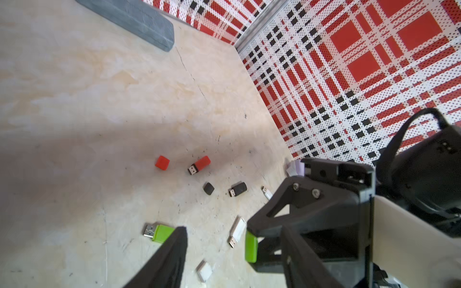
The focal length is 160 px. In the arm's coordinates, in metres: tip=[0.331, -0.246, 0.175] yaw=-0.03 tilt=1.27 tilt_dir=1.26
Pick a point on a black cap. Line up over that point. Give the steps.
Black cap: pixel (208, 188)
Spot straight below the gripper: (137, 259)
Error right in the picture ≈ 0.084 m
Error up in the picture ≈ 0.106 m
Picture right, in the arm's axes = (cos(yaw), sin(yaw)) = (cos(-0.03), sin(-0.03)) = (1.000, -0.030)
Picture up, in the arm's axes = (-sin(yaw), cos(yaw)) = (0.030, 1.000)
Move = error right · picture right + error up · picture up = 0.084 · (1.000, -0.030) + 0.106 · (0.030, 1.000) = (0.087, 0.103) m
Goal = tip + move = (0.331, -0.246) + (0.087, 0.103) = (0.418, -0.143) m
Distance to move = √(0.087² + 0.103²) = 0.135 m
Already lined up (within 0.02 m)? 0.135 ≥ 0.02, so no
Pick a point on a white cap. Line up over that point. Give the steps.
White cap: pixel (204, 270)
Spot straight below the gripper: (137, 259)
Error right in the picture ≈ 0.093 m
Error up in the picture ≈ -0.006 m
Picture right, in the arm's axes = (cos(yaw), sin(yaw)) = (cos(-0.03), sin(-0.03)) = (1.000, -0.030)
Picture up, in the arm's axes = (-sin(yaw), cos(yaw)) = (0.030, 1.000)
Move = error right · picture right + error up · picture up = 0.093 · (1.000, -0.030) + (-0.006) · (0.030, 1.000) = (0.093, -0.009) m
Goal = tip + move = (0.331, -0.246) + (0.093, -0.009) = (0.424, -0.255) m
Distance to move = √(0.093² + (-0.009)²) = 0.093 m
Already lined up (within 0.02 m)? 0.093 ≥ 0.02, so no
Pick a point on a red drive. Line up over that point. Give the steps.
Red drive: pixel (199, 164)
Spot straight below the gripper: (137, 259)
Error right in the picture ≈ 0.056 m
Error up in the picture ≈ 0.140 m
Picture right, in the arm's axes = (cos(yaw), sin(yaw)) = (cos(-0.03), sin(-0.03)) = (1.000, -0.030)
Picture up, in the arm's axes = (-sin(yaw), cos(yaw)) = (0.030, 1.000)
Move = error right · picture right + error up · picture up = 0.056 · (1.000, -0.030) + 0.140 · (0.030, 1.000) = (0.060, 0.138) m
Goal = tip + move = (0.331, -0.246) + (0.060, 0.138) = (0.391, -0.108) m
Distance to move = √(0.060² + 0.138²) = 0.150 m
Already lined up (within 0.02 m)? 0.150 ≥ 0.02, so no
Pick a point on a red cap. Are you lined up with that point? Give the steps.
Red cap: pixel (162, 162)
Spot straight below the gripper: (137, 259)
Error right in the picture ≈ -0.008 m, ignoring height (the point only appears right of the landing spot because of the viewpoint)
Error up in the picture ≈ 0.117 m
Picture right, in the arm's axes = (cos(yaw), sin(yaw)) = (cos(-0.03), sin(-0.03)) = (1.000, -0.030)
Picture up, in the arm's axes = (-sin(yaw), cos(yaw)) = (0.030, 1.000)
Move = error right · picture right + error up · picture up = -0.008 · (1.000, -0.030) + 0.117 · (0.030, 1.000) = (-0.004, 0.117) m
Goal = tip + move = (0.331, -0.246) + (-0.004, 0.117) = (0.327, -0.129) m
Distance to move = √((-0.004)² + 0.117²) = 0.117 m
Lined up (within 0.02 m)? 0.117 ≥ 0.02, so no
